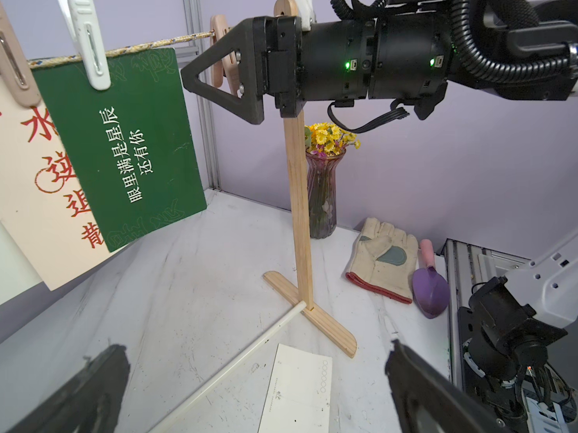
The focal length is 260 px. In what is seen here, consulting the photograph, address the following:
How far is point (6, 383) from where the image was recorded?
1.242 feet

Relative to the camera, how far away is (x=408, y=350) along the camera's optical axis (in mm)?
96

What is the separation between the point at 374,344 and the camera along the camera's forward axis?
1.583 ft

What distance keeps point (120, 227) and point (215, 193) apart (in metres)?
0.670

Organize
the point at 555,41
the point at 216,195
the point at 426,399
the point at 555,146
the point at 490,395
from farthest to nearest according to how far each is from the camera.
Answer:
1. the point at 216,195
2. the point at 555,146
3. the point at 490,395
4. the point at 555,41
5. the point at 426,399

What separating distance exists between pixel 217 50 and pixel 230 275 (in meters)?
0.469

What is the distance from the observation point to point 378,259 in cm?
63.5

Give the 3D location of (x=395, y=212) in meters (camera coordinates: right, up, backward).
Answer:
(0.279, 0.012, -0.739)

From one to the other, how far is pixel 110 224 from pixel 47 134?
75 mm

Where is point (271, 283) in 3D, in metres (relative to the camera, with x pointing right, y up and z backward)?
(-0.042, -0.134, -0.570)

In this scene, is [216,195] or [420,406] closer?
[420,406]

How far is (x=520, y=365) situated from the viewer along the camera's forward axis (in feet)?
1.279

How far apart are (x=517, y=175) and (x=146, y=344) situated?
2.607 ft

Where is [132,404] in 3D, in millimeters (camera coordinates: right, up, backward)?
(-235, -264, -376)

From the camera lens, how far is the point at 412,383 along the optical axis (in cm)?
9.0

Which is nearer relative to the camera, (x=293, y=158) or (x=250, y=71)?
(x=250, y=71)

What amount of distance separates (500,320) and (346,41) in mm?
386

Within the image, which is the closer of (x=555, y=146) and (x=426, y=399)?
(x=426, y=399)

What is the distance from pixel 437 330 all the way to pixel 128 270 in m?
0.645

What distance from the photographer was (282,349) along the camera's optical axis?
46.0 centimetres

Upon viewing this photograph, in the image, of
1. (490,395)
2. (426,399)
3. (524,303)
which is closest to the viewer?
(426,399)

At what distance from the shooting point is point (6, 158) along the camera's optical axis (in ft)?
0.467

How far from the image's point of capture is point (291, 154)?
0.369m
